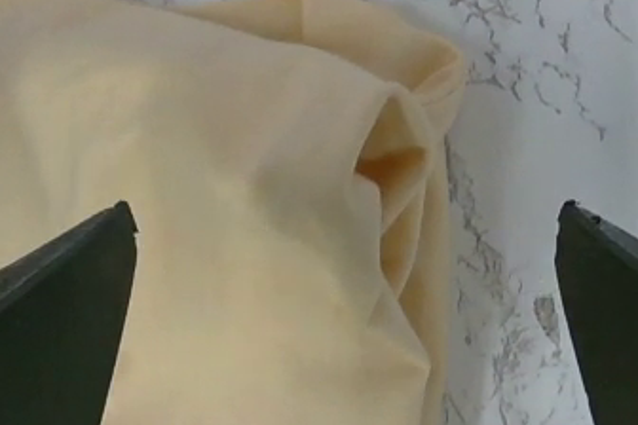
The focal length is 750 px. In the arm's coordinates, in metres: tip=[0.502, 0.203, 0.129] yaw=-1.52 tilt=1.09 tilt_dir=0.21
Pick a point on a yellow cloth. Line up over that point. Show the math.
Yellow cloth: at (266, 128)
Going straight down, the gripper lands at: (417, 244)
Gap right in the image ≈ -0.036 m
Gap up in the image ≈ 0.032 m
Image right, in the arm's axes = (cos(yaw), sin(yaw)) = (cos(-1.52), sin(-1.52)) = (0.051, -0.999)
Image up, in the arm's axes = (-sin(yaw), cos(yaw)) = (0.999, 0.051)
Move = gap right × image right + gap up × image up = -0.036 × (0.051, -0.999) + 0.032 × (0.999, 0.051) = (0.030, 0.038) m
New position = tip + move = (0.502, 0.203) + (0.030, 0.038) = (0.532, 0.241) m
Length of the move = √(0.030² + 0.038²) = 0.048 m
Lined up before moving (within 0.02 m)? 0.048 ≥ 0.02, so no
